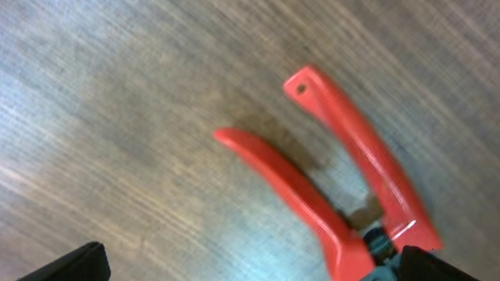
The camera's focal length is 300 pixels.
Which way is the red pliers from the fingertips, left or right, and how far? Answer in a sentence. Answer: The lateral move that lines the hand up with the red pliers is 2.3 centimeters right.
how much further forward from the fingertips to the red pliers
Answer in a sentence. Answer: Along the gripper's pointing direction, the red pliers lie ahead of the fingertips by 4.5 centimeters.
